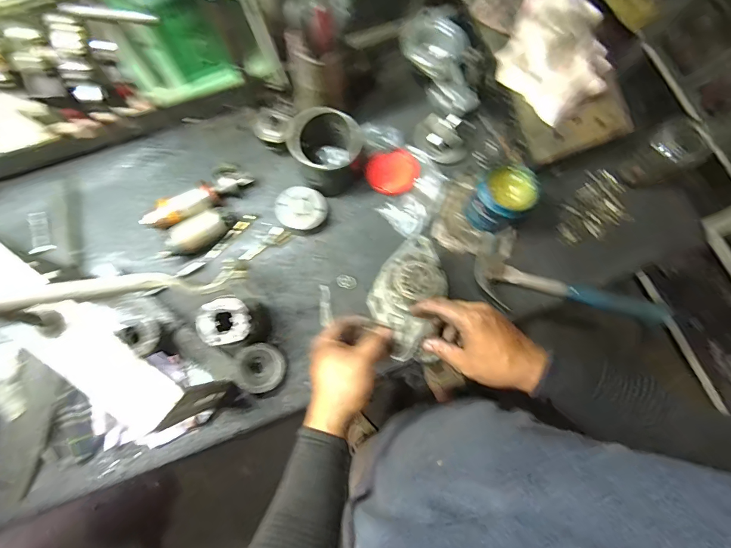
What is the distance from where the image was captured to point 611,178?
28.52 inches

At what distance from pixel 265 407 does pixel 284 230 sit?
1.007 ft

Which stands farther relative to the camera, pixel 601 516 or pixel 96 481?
pixel 96 481

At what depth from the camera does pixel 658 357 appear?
140.9cm

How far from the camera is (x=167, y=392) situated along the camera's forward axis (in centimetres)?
39.1

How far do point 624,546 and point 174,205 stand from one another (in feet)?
2.285

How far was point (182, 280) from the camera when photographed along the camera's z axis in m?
0.340

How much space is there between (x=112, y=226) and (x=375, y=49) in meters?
0.614

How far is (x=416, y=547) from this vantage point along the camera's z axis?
25.8 centimetres

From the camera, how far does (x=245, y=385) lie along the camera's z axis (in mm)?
629

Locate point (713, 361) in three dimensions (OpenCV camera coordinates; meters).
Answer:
(1.149, 0.291, 1.290)

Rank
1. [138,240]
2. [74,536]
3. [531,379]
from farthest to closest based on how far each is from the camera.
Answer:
[74,536] > [138,240] > [531,379]

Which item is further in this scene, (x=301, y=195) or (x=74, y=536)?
(x=74, y=536)

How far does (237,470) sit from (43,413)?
3.139ft

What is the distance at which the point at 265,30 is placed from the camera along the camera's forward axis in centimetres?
59.3

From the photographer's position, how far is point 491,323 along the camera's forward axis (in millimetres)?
442

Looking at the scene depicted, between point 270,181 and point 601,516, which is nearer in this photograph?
point 601,516

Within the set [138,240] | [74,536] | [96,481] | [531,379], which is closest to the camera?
[531,379]

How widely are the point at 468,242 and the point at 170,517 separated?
1.413 m

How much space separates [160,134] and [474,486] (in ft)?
2.609

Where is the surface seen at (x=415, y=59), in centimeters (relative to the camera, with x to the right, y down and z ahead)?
(9.0, -38.3, 69.8)

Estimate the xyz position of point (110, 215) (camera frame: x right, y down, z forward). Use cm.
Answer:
(-47.5, -10.8, 72.6)

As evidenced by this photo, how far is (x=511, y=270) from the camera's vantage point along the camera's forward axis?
671 millimetres
